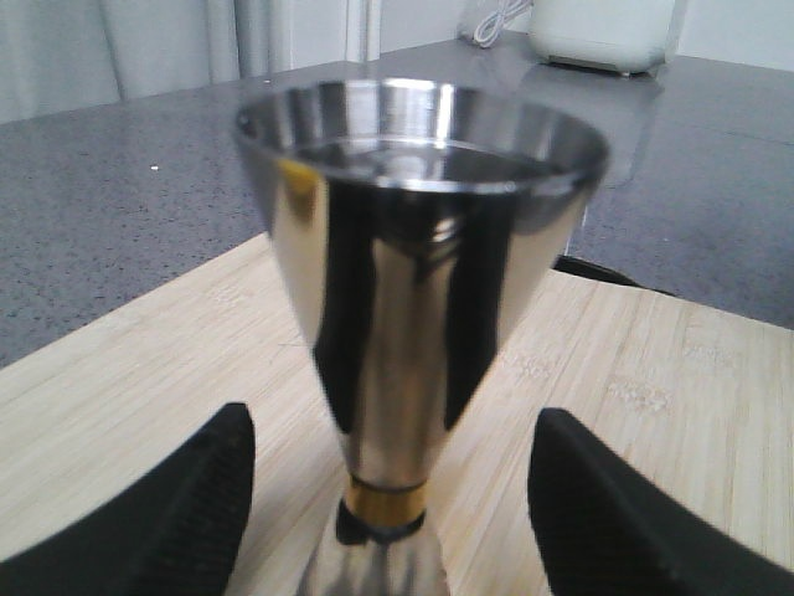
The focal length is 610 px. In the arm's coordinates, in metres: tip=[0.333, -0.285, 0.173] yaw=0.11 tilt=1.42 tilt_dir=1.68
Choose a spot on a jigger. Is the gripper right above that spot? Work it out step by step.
Jigger: pixel (416, 275)
Where the gripper would land: (395, 446)
Gap right in the image ≈ -0.001 m
Gap up in the image ≈ -0.026 m (as if seen from straight overhead; perspective puts the point's pixel above the landing spot)
Image right, in the arm's axes = (cos(yaw), sin(yaw)) = (cos(0.11), sin(0.11)) = (0.994, 0.110)
Image up, in the arm's axes = (-sin(yaw), cos(yaw)) = (-0.110, 0.994)
Move = gap right × image right + gap up × image up = -0.001 × (0.994, 0.110) + (-0.026) × (-0.110, 0.994) = (0.002, -0.026) m
Target = tip + move = (0.333, -0.285) + (0.002, -0.026) = (0.335, -0.311) m
Distance to move = √(0.002² + (-0.026)²) = 0.026 m
Lined up (within 0.02 m)? 0.026 ≥ 0.02, so no
